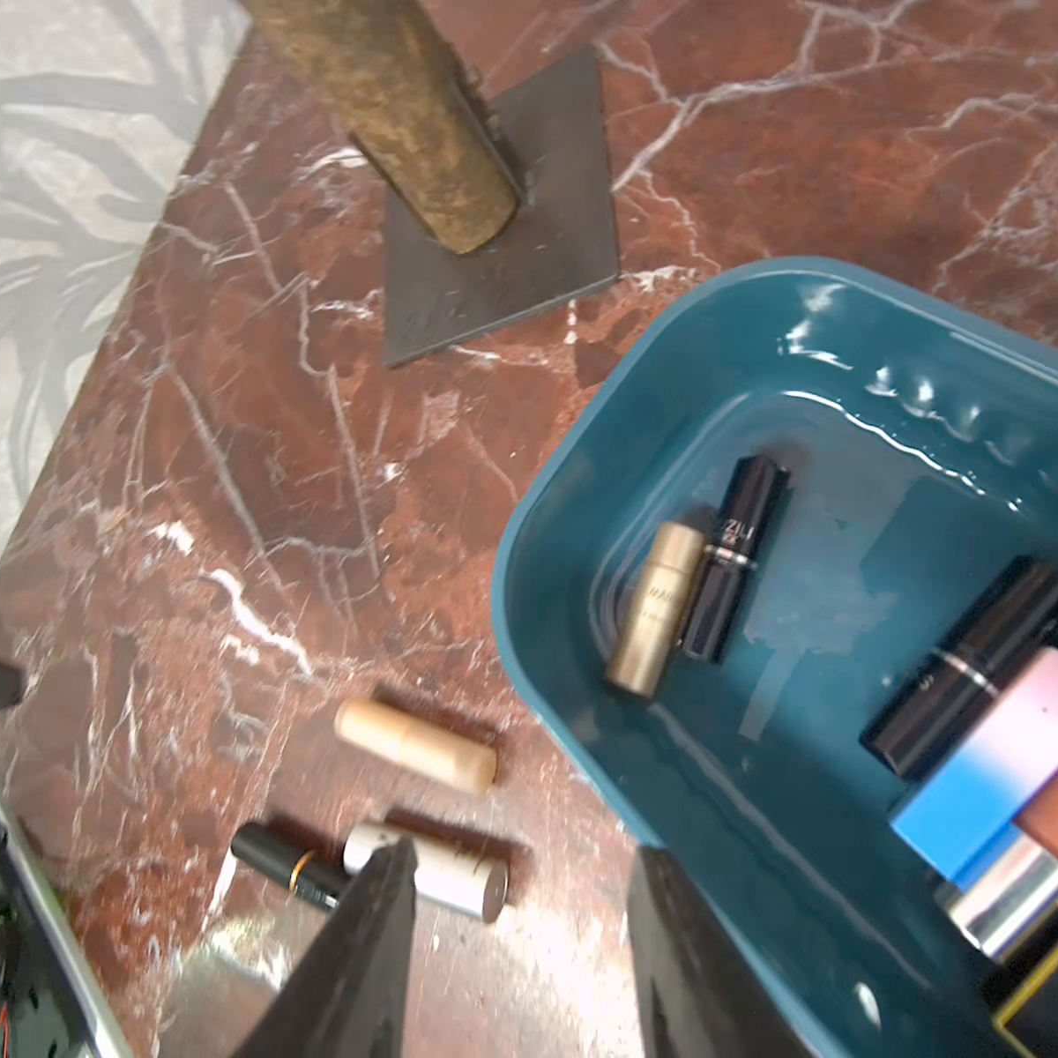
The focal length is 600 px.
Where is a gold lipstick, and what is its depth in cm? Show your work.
Pixel: (657, 609)
Edges: (628, 690), (684, 524)
Span in pixels = √((684 − 628)² + (690 − 524)²) = 175 px
Real span ≈ 6.4 cm
Distance from the camera = focal length × real span / span in pixels = 600 × 6.4 / 175 = 21.9 cm
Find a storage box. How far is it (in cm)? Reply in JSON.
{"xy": [515, 586], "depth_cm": 21.9}
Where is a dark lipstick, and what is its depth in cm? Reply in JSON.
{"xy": [739, 558], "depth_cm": 22.1}
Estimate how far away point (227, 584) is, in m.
0.38
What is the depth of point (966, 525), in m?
0.21
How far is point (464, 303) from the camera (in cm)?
33.4
